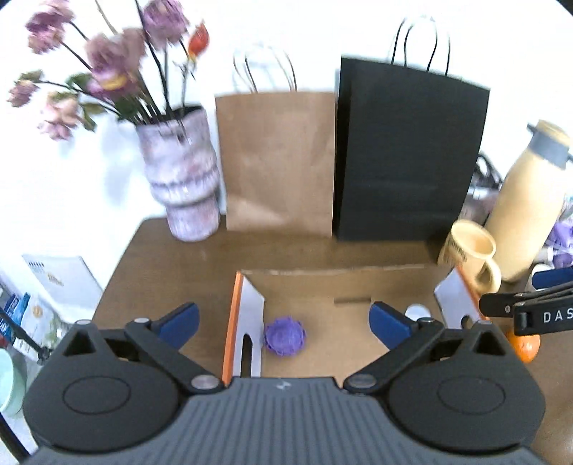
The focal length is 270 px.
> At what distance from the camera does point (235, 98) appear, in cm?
approximately 40.4 cm
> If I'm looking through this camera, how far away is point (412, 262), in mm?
approximately 458 mm
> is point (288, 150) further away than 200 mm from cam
yes
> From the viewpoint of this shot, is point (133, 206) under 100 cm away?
yes
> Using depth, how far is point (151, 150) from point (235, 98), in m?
approximately 0.164 m
